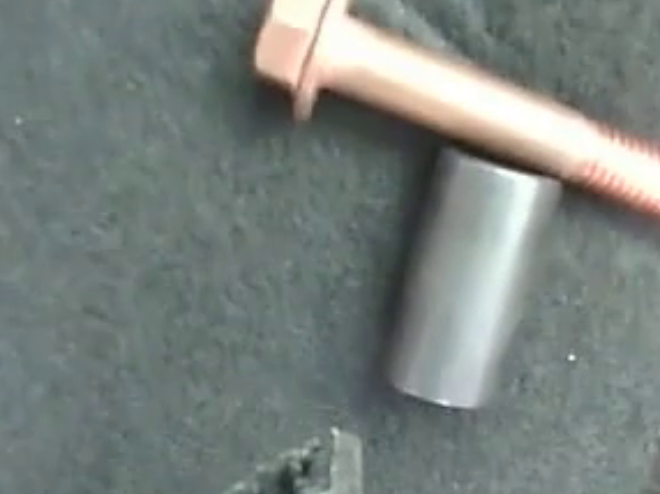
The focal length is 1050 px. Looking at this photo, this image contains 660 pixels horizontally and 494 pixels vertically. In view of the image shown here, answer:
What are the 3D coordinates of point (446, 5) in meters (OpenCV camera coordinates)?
(0.019, -0.038, 0.167)

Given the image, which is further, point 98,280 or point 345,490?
point 98,280

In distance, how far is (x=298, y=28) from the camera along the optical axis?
149 mm

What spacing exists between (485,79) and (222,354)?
63mm

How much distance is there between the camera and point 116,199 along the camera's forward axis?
0.175 m

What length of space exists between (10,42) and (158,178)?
0.032 meters

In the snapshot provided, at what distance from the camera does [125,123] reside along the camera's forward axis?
0.570ft

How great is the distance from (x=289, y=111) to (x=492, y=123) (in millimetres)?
36

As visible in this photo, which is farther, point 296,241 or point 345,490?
point 296,241

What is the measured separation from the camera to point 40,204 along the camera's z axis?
176 millimetres

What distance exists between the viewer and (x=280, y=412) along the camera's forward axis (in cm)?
17.6

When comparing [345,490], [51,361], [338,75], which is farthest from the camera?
[51,361]

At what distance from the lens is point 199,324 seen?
6.93 inches

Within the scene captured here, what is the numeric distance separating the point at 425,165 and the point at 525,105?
2.3cm

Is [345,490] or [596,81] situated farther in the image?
[596,81]

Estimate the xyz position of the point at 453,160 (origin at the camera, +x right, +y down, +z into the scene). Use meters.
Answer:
(0.018, -0.013, 0.155)

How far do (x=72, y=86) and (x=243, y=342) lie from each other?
0.050m

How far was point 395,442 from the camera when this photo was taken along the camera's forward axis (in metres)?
0.174

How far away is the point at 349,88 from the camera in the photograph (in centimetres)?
15.4

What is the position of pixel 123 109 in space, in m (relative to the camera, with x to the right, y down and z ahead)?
(-0.033, -0.022, 0.173)

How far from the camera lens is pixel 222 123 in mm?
172

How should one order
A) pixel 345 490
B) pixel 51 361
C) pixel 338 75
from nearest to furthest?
pixel 345 490, pixel 338 75, pixel 51 361

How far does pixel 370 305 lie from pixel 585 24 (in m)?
0.056
